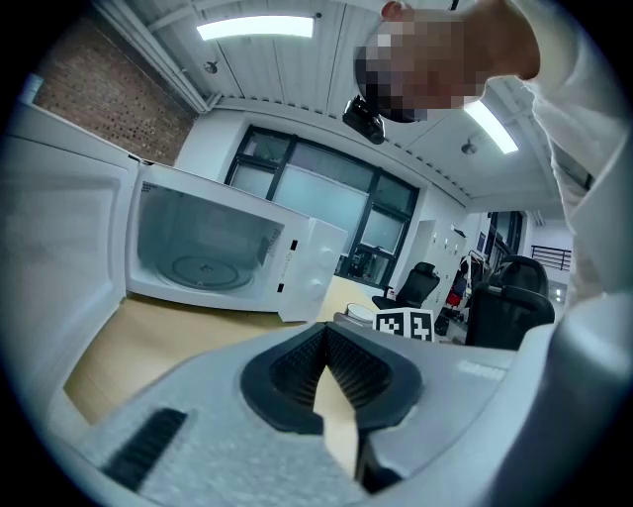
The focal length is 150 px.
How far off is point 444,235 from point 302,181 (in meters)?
2.513

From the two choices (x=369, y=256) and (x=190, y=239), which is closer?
(x=190, y=239)

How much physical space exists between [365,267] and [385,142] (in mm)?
2247

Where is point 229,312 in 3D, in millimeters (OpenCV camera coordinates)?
(-197, 134, 289)

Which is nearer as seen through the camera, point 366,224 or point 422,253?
point 422,253

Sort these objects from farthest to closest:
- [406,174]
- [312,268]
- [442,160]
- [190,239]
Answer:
[406,174], [442,160], [190,239], [312,268]

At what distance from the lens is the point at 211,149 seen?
75.87 inches

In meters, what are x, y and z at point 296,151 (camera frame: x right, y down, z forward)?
(-0.408, -1.819, 2.370)

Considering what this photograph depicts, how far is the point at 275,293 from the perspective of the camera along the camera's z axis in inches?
12.68

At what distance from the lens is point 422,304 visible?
2044mm

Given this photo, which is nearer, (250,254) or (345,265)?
(250,254)

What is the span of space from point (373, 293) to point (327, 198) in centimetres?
185.2

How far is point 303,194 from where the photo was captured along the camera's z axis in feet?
8.122

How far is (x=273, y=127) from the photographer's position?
84.24 inches

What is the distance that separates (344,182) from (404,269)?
6.041ft

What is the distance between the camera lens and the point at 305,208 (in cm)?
250.8

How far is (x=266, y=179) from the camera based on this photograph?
2.400m

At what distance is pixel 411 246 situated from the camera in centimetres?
230.4

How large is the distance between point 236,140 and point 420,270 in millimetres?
3580

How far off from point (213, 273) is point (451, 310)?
3.735m

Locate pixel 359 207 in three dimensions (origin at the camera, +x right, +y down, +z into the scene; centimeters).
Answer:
(72.8, -80.0, 256.5)

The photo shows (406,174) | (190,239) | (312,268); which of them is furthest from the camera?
(406,174)

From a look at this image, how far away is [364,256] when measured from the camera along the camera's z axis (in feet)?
8.819
